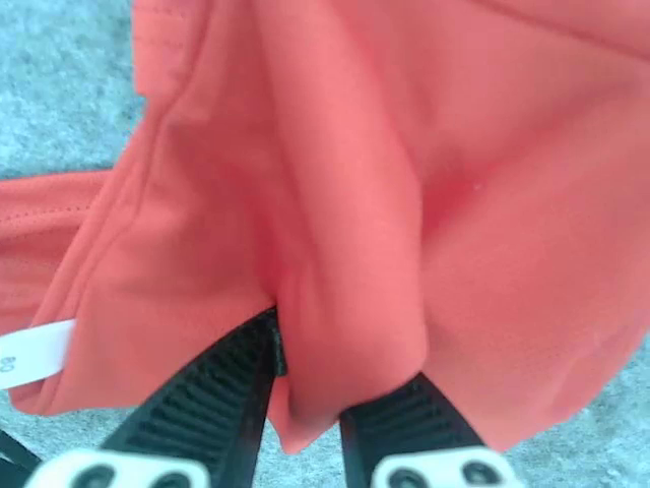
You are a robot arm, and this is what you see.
Comparing how far the surface at column 278, row 281 and the red shirt at column 356, row 183 are from the camera, the farther is the surface at column 278, row 281.
The real-world distance between the red shirt at column 356, row 183 and the surface at column 278, row 281 is approximately 3.8 cm.
The distance from the camera to the surface at column 429, row 424 comes out to 8.9 cm.
